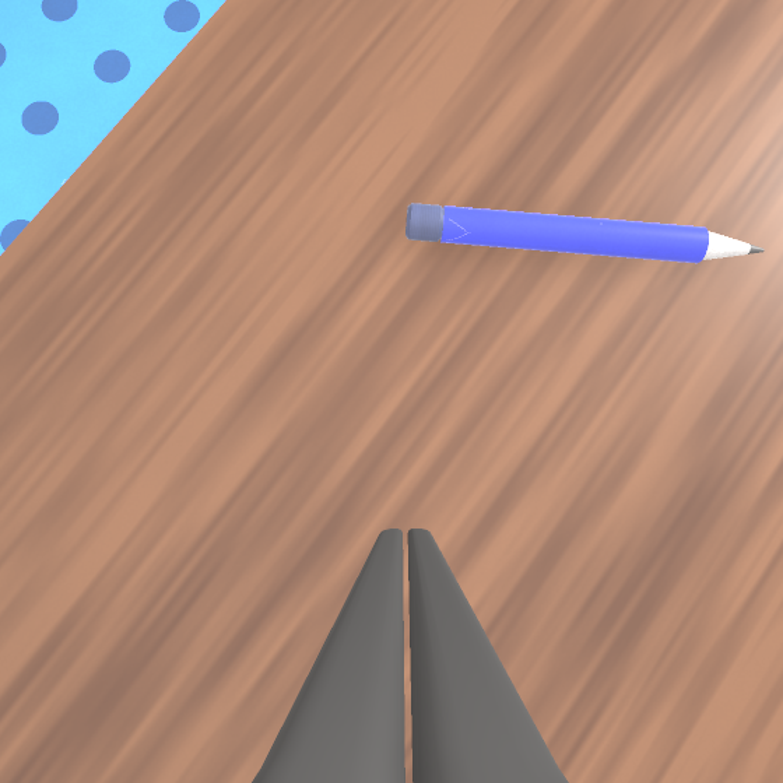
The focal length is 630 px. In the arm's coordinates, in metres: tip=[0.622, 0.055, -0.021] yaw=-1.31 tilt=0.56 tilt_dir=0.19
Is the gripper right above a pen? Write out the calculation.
Pen: at (569, 234)
Going straight down, the gripper lands at: (396, 523)
Offset right in the image ≈ 0.045 m
Offset up in the image ≈ 0.073 m
Image right, in the arm's axes = (cos(yaw), sin(yaw)) = (cos(-1.31), sin(-1.31)) = (0.258, -0.966)
Image up, in the arm's axes = (-sin(yaw), cos(yaw)) = (0.966, 0.258)
Move = offset right × image right + offset up × image up = 0.045 × (0.258, -0.966) + 0.073 × (0.966, 0.258) = (0.082, -0.025) m
Target = tip + move = (0.622, 0.055) + (0.082, -0.025) = (0.704, 0.030) m
Length of the move = √(0.082² + (-0.025)²) = 0.086 m
Lined up (within 0.02 m)? 0.086 ≥ 0.02, so no
